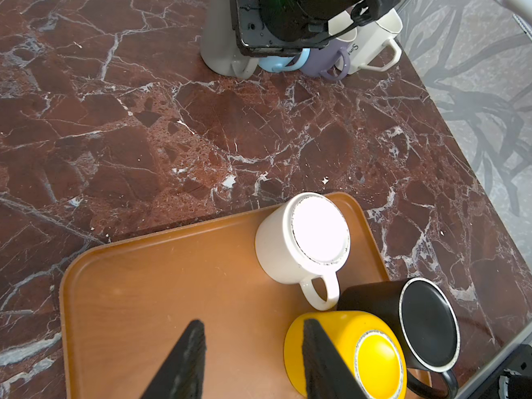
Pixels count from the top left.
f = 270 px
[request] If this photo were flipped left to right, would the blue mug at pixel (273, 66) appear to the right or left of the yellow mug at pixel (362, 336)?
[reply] right
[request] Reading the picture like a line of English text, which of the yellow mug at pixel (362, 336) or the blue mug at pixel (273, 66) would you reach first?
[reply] the blue mug
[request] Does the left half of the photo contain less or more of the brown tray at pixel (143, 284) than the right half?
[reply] more
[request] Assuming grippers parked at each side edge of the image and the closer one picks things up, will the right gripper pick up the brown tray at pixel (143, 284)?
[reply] no
